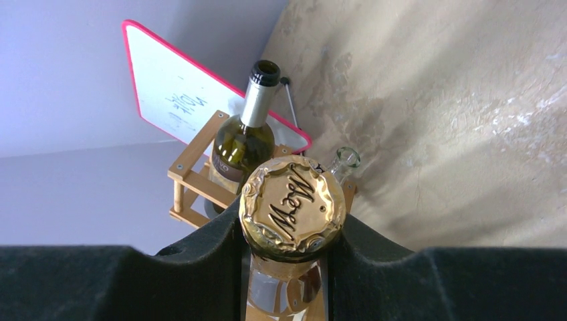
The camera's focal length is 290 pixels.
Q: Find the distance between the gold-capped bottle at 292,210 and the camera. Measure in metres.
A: 0.095 m
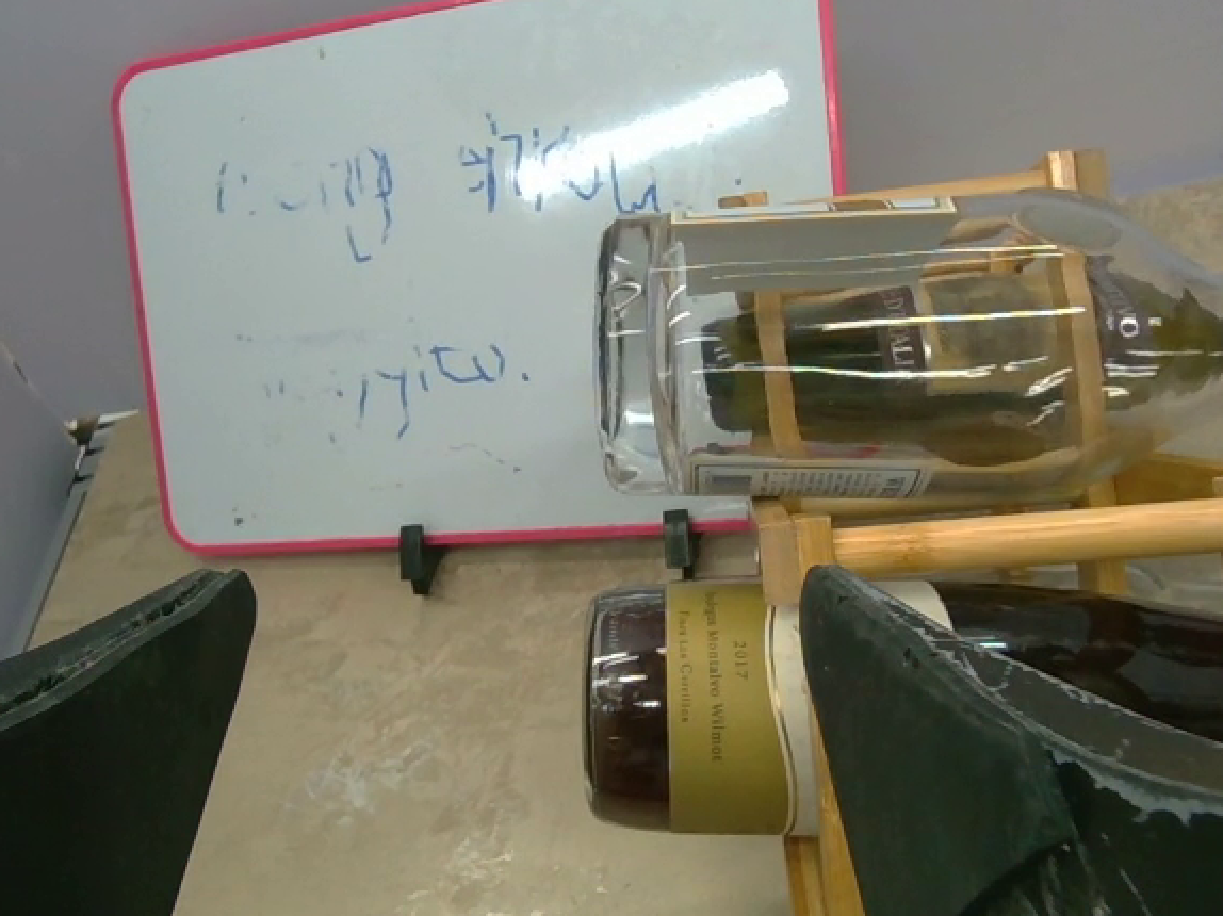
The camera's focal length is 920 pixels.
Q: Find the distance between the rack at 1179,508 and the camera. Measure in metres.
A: 0.211 m
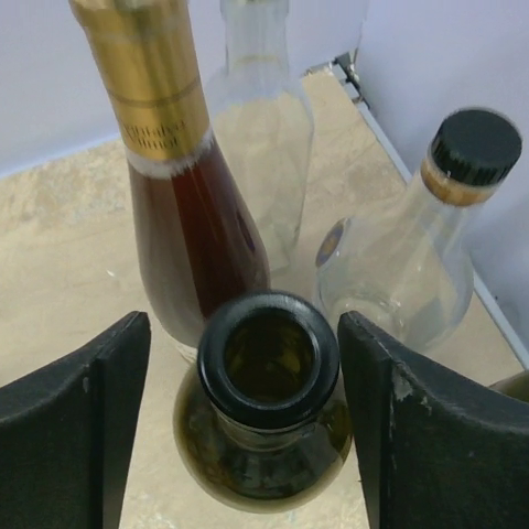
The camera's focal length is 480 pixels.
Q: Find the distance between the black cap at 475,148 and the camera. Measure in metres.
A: 0.160 m
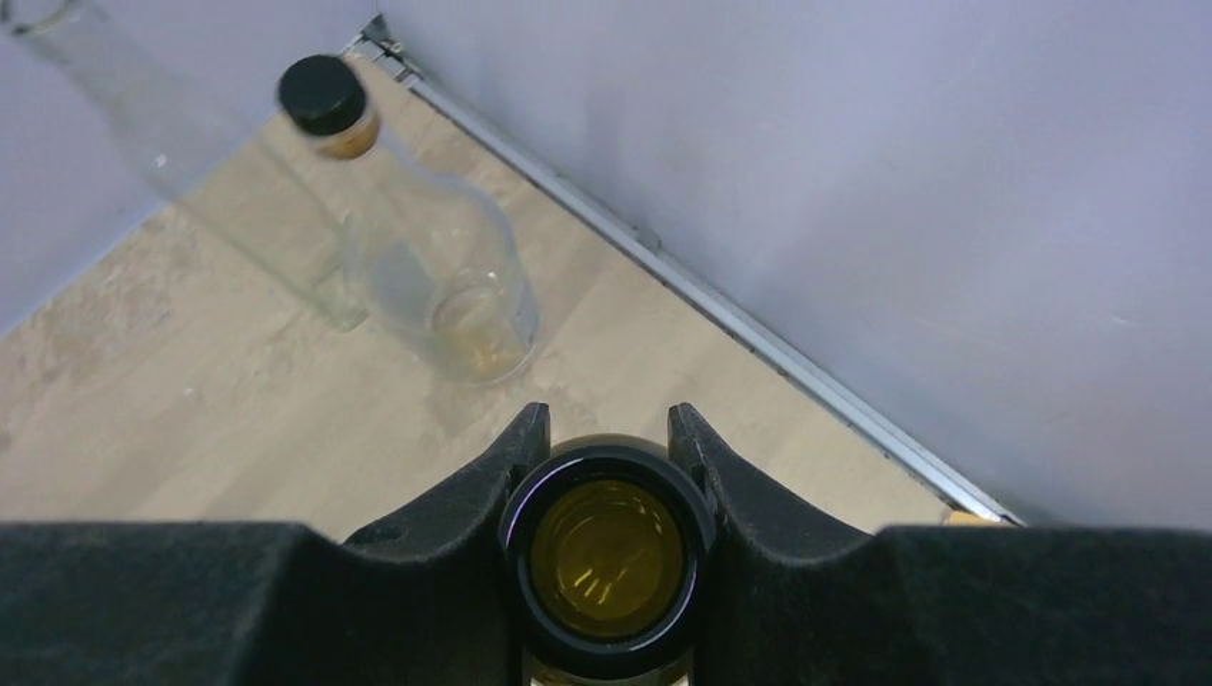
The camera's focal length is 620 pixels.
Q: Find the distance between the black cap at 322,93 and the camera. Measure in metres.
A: 0.208 m
